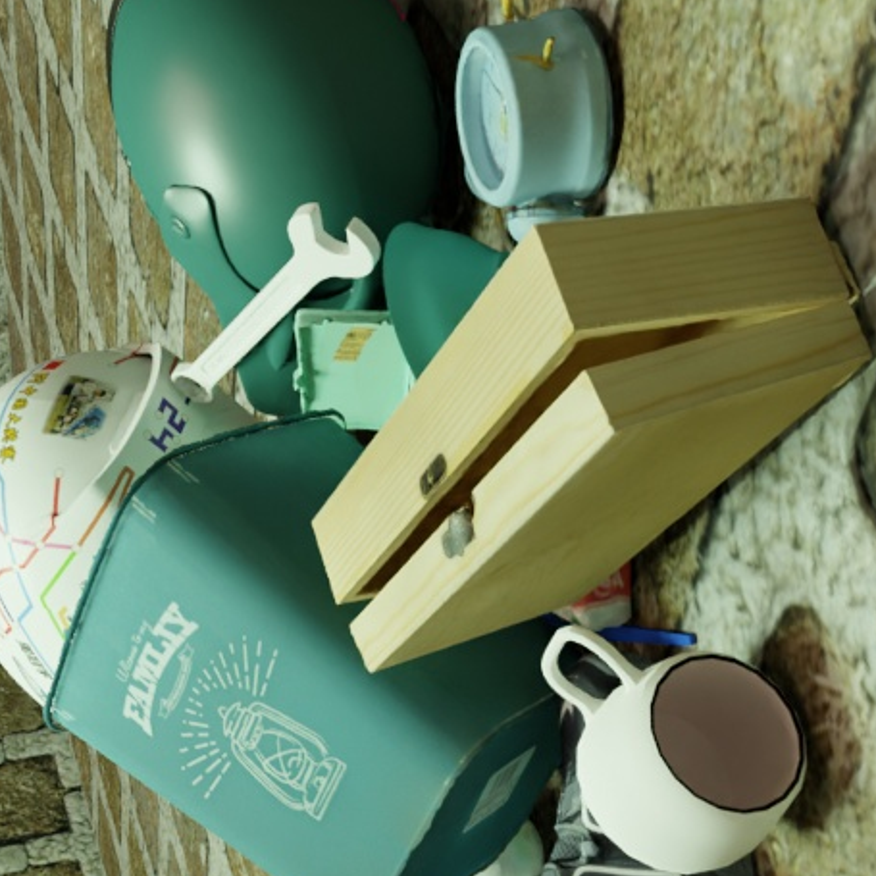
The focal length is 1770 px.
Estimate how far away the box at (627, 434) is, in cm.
73.0
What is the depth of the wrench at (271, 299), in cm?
99.2
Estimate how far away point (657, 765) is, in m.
0.715
